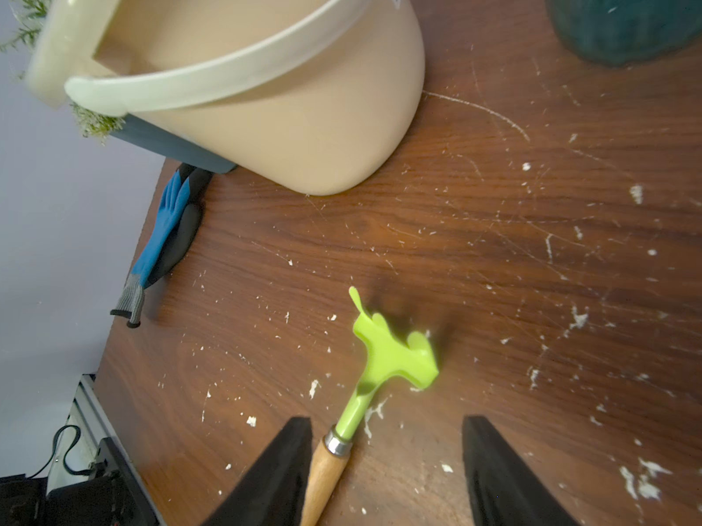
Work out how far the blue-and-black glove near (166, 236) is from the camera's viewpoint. roughly 45.1 cm
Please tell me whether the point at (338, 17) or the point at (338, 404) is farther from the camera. the point at (338, 404)
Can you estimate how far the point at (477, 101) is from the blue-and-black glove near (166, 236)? roughly 43.8 cm
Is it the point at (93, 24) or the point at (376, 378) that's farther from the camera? the point at (376, 378)
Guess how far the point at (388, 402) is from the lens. roughly 20.0 cm
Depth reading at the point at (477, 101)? roughly 21.6 cm
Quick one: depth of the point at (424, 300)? roughly 20.2 cm
